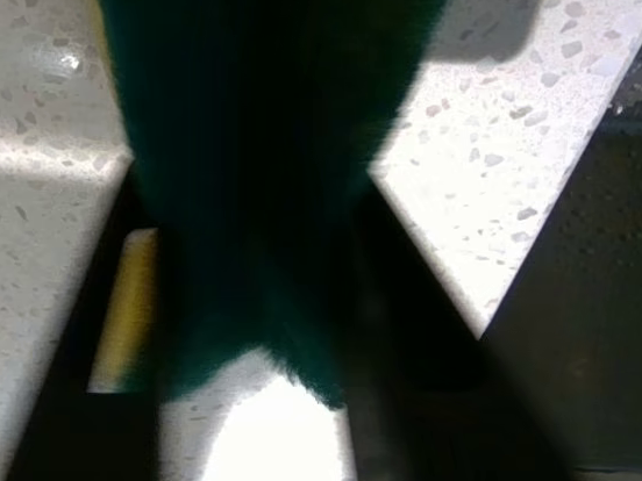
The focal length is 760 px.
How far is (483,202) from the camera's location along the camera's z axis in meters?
0.179

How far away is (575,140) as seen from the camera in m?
0.170

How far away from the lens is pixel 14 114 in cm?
15.0

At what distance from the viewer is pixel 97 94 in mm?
149

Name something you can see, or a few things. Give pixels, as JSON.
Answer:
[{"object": "green-and-yellow sponge", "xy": [275, 31]}]

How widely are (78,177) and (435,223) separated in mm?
82

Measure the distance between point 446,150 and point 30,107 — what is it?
0.290ft

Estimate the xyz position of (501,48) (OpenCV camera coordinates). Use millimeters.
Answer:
(34, -37, 151)

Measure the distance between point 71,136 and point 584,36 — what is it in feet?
0.341

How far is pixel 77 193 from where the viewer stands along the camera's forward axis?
0.551 feet

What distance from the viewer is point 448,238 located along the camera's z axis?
18.6 centimetres

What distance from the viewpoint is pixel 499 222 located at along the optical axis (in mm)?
184

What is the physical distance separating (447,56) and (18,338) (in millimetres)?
138

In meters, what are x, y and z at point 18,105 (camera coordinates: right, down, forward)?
(-0.063, -0.028, 0.148)

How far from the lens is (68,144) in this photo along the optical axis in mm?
158
